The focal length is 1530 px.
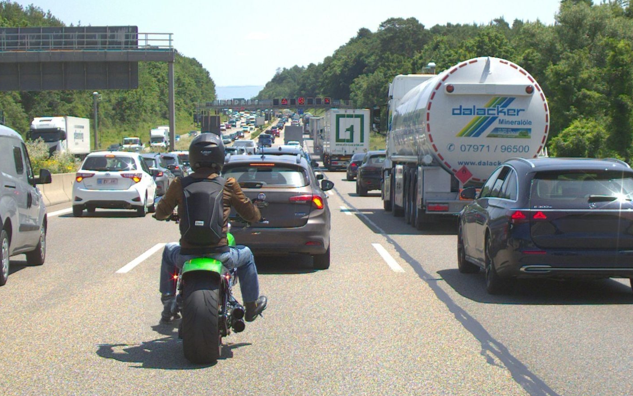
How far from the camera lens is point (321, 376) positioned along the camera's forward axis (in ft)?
34.4

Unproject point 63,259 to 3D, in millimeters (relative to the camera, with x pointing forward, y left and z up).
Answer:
(21360, 3538, -847)

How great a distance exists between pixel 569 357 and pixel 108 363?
3.46 meters

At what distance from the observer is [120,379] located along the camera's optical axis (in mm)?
10314

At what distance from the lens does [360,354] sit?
38.3 feet

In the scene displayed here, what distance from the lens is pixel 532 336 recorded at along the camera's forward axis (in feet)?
42.3

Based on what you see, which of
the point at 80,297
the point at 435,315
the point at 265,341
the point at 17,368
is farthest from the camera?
the point at 80,297

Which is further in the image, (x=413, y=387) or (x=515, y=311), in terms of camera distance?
(x=515, y=311)

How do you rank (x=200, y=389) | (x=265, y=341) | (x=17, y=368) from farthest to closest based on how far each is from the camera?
(x=265, y=341), (x=17, y=368), (x=200, y=389)

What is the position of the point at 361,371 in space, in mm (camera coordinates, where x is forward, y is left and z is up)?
(10840, -321, -1219)

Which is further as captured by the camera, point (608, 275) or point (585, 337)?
point (608, 275)

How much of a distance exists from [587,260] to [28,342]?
588cm

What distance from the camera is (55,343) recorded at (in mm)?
12178

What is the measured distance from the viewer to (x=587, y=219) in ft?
50.2

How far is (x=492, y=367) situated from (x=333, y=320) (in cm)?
325

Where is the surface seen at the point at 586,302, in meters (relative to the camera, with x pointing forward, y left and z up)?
(15.90, -2.81, -1.07)

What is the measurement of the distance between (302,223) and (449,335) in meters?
6.19

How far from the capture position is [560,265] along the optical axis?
15.3 m

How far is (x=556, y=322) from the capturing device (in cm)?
1402

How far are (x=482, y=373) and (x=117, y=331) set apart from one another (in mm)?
3598

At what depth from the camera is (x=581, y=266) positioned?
50.0ft

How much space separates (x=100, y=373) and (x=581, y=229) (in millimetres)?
6109

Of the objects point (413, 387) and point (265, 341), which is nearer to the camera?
point (413, 387)
